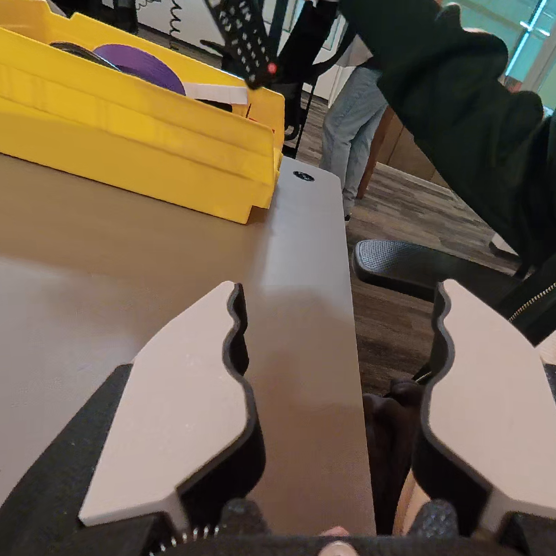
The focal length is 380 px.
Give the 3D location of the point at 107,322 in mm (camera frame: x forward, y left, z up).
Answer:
(251, 99, -29)

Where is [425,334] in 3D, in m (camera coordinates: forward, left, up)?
(1.620, -0.685, -0.257)

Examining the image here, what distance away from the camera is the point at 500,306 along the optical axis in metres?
0.312

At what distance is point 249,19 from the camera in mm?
417

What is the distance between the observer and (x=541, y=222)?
1.093 ft

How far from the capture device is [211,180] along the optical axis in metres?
0.384

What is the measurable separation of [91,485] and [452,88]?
402mm

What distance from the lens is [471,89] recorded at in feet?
1.120

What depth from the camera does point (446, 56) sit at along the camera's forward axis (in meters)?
0.342

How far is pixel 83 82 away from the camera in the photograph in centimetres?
34.6

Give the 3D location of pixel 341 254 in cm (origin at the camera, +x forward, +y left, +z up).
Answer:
(41.7, -7.5, 2.5)

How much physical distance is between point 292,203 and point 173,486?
0.461m

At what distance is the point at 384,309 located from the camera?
5.619 feet

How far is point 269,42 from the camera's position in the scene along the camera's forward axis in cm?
42.6
